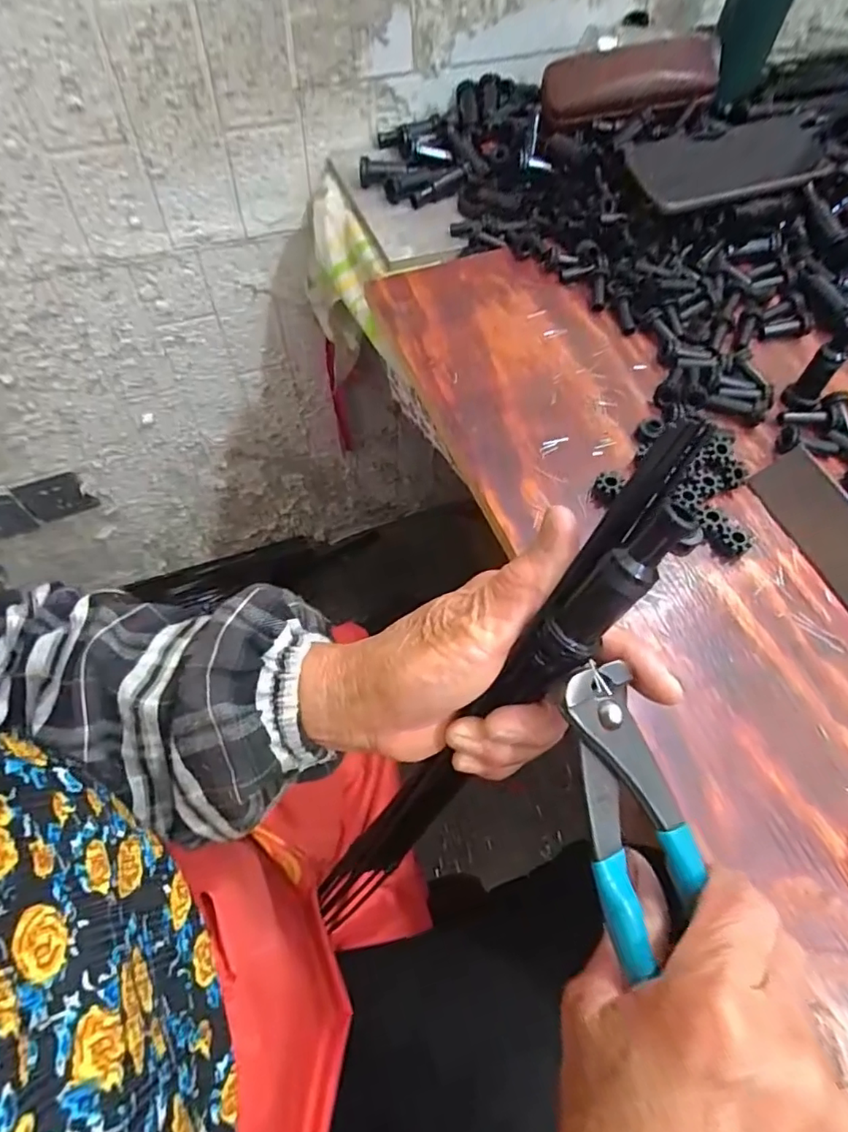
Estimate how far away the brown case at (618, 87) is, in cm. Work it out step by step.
Endpoints: (540, 98), (719, 61)
Real size ≈ 16.9 cm
Size in the image = √((719 − 540)² + (98 − 61)²) = 183 px
Focal length ≈ 560 px
Distance from the camera = focal length × real size / size in the image = 560 × 16.9 / 183 = 51.7 cm
